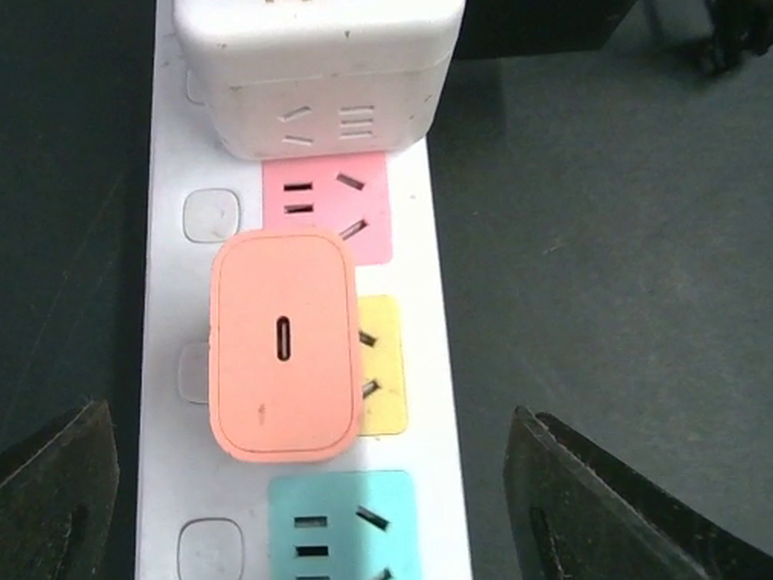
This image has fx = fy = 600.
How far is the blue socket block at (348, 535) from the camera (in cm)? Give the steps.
True size: about 3.4 cm
Edge pixels: (269, 535), (416, 535)
Size in the image = 416 - 269 = 147 px
Depth = focal length * true size / size in the image = 600 * 3.4 / 147 = 13.9 cm
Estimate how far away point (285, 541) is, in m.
0.136
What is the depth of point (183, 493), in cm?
14.1
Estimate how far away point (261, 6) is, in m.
0.109
